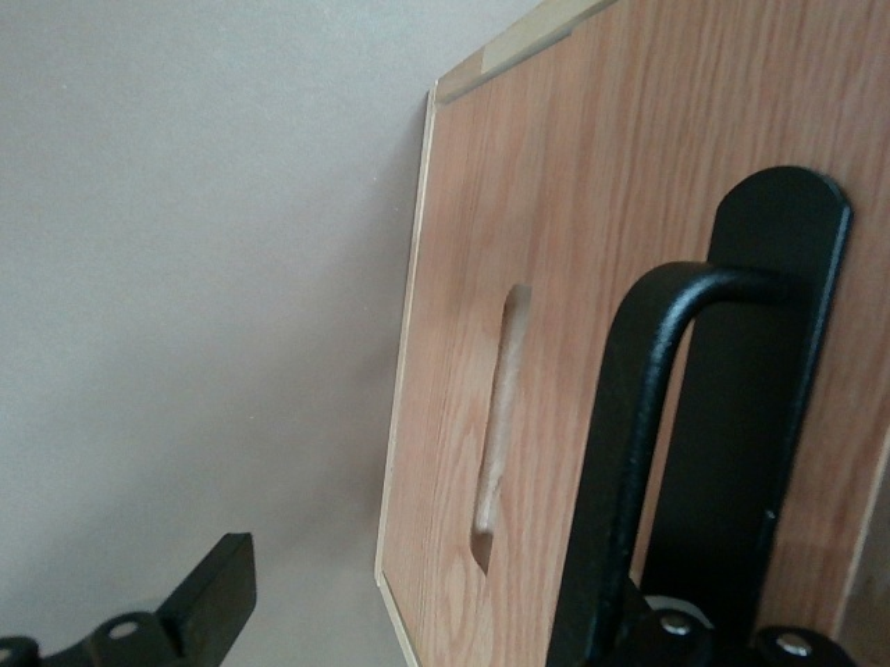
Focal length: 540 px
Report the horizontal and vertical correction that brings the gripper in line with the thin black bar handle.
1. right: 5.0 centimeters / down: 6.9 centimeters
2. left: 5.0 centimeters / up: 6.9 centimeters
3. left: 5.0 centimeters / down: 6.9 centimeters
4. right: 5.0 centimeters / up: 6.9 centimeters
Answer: 4
